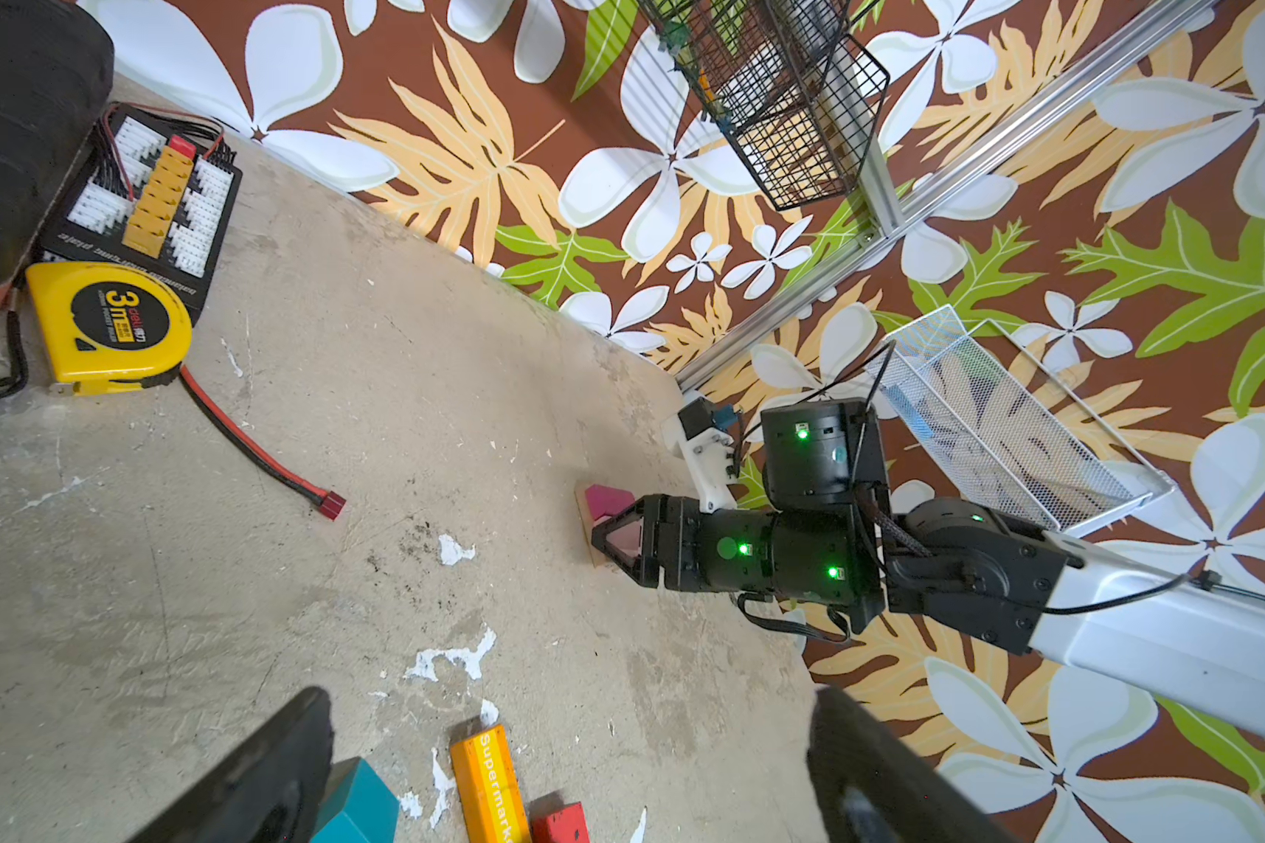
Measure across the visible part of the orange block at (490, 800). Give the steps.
Actual size ≈ 3.0 cm
Endpoints: (463, 807), (520, 794)
Size in pixels = √((520 − 463)² + (807 − 794)²) = 58 px
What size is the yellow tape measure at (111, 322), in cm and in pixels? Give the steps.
Actual size ≈ 5.9 cm
Endpoints: (103, 262), (120, 391)
Size in pixels = √((120 − 103)² + (391 − 262)²) = 130 px
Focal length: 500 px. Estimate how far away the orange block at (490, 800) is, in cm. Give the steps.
Depth = focal length × actual size / size in pixels = 500 × 3.0 / 58 = 25.9 cm
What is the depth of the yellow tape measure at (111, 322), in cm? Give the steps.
Depth = focal length × actual size / size in pixels = 500 × 5.9 / 130 = 22.7 cm
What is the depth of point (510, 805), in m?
0.267
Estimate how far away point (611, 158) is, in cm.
55.4
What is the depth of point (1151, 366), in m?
0.557
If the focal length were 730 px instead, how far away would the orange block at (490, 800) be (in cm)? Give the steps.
Depth = focal length × actual size / size in pixels = 730 × 3.0 / 58 = 37.8 cm
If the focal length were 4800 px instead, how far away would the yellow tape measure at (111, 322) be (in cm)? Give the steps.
Depth = focal length × actual size / size in pixels = 4800 × 5.9 / 130 = 217.8 cm
